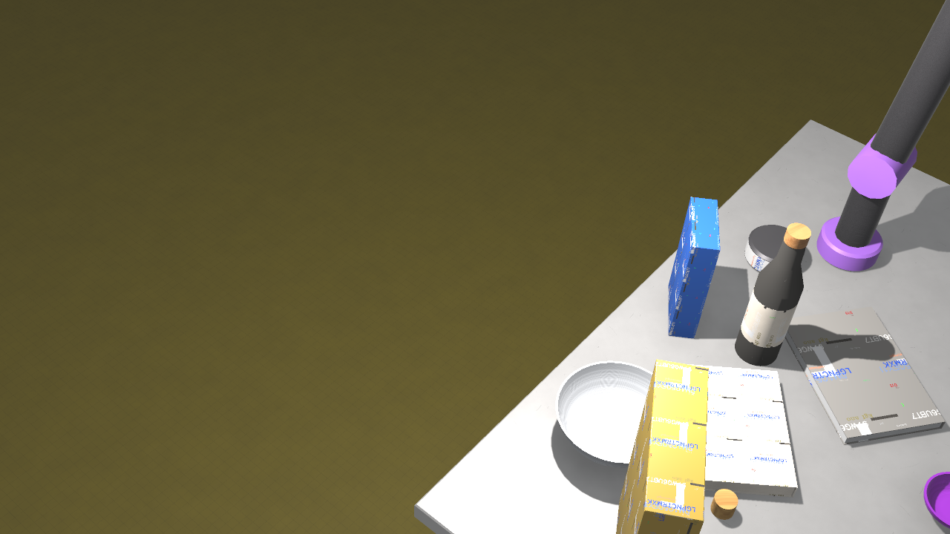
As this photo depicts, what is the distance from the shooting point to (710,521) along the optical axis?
1289 mm

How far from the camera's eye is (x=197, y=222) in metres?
2.750

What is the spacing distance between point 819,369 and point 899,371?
0.110m

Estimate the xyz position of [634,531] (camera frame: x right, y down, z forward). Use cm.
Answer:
(15.7, 26.0, 103.5)

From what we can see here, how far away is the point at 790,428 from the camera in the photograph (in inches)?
54.83

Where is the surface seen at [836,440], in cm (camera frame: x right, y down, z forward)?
(47.4, 22.8, 138.2)

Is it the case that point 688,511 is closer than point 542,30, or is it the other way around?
point 688,511

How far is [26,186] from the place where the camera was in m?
2.817

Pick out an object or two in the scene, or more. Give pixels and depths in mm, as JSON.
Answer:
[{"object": "cylinder", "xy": [724, 503], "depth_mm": 1280}, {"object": "box", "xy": [668, 455], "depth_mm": 1019}]

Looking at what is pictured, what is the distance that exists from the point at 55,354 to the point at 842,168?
1.750 m

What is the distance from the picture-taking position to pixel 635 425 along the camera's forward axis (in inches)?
54.32

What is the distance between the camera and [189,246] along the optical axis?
268.6 cm

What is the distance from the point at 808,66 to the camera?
11.051 feet

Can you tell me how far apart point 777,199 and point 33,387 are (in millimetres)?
1655

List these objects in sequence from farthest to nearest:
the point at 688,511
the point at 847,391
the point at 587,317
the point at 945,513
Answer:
the point at 587,317 → the point at 847,391 → the point at 945,513 → the point at 688,511

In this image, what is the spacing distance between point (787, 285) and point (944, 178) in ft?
6.282

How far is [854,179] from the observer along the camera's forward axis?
150.6 cm

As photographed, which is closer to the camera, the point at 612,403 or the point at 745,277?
the point at 612,403
